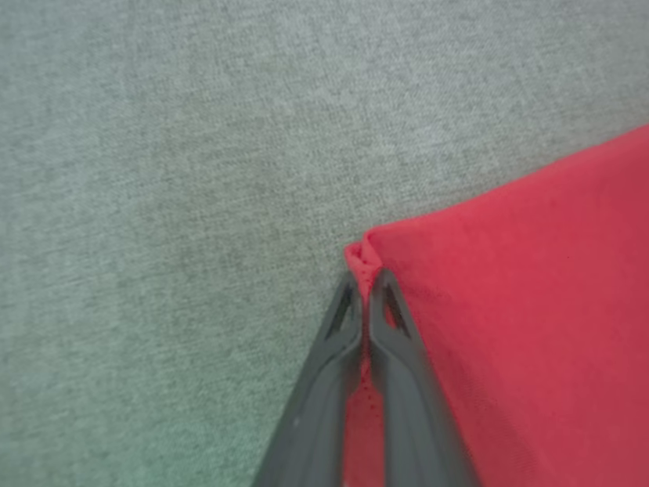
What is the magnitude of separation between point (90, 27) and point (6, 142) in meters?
0.043

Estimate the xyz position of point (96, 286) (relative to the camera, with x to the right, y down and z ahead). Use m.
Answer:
(-0.060, 0.011, 0.105)

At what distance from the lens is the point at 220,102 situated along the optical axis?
11.8cm

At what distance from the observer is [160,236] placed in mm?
108

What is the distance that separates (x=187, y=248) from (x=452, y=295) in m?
0.074

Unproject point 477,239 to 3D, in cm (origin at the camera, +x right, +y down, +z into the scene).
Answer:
(4.4, -0.1, 10.6)

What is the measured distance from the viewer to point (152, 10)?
127 mm

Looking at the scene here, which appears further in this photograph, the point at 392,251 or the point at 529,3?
the point at 529,3

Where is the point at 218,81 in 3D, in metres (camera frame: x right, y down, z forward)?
(-0.031, -0.048, 0.120)

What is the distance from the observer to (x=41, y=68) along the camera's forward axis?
0.402ft

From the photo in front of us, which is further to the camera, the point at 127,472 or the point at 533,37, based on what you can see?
the point at 533,37

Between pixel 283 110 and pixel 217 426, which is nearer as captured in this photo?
pixel 217 426

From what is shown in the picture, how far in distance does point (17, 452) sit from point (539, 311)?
0.142m

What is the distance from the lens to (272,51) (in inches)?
4.82

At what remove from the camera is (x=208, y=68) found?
121 mm

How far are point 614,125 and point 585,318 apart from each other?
2.60 inches

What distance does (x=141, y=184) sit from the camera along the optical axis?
0.366ft

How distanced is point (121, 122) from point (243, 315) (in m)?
0.067

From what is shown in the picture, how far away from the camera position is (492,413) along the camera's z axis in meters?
0.097

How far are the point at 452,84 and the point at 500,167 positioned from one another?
30mm

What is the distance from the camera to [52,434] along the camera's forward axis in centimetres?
9.6
